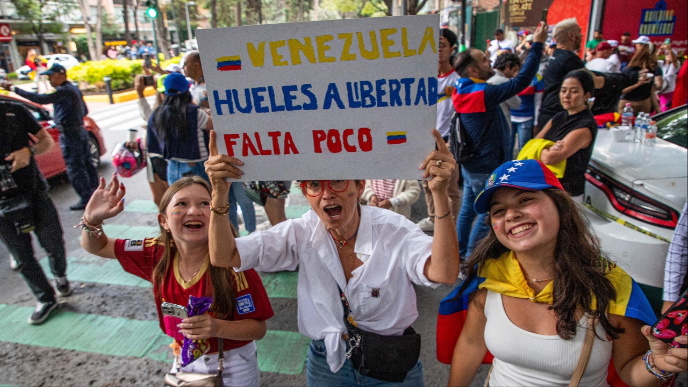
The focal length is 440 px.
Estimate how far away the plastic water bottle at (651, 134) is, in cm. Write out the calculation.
Endpoints: (652, 120), (649, 145)
True size ≈ 22.9 cm
Size in pixels = √((652 - 649)² + (145 - 120)²) = 25 px
Distance = focal length · true size / size in pixels = 440 · 22.9 / 25 = 403.0 cm
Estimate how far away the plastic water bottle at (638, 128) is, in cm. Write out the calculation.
Endpoints: (641, 111), (635, 142)
True size ≈ 28.8 cm
Size in pixels = √((641 - 635)² + (142 - 111)²) = 32 px
Distance = focal length · true size / size in pixels = 440 · 28.8 / 32 = 396.0 cm
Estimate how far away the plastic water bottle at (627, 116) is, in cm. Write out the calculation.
Endpoints: (627, 102), (627, 126)
True size ≈ 23.8 cm
Size in pixels = 126 - 102 = 24 px
Distance = focal length · true size / size in pixels = 440 · 23.8 / 24 = 436.3 cm
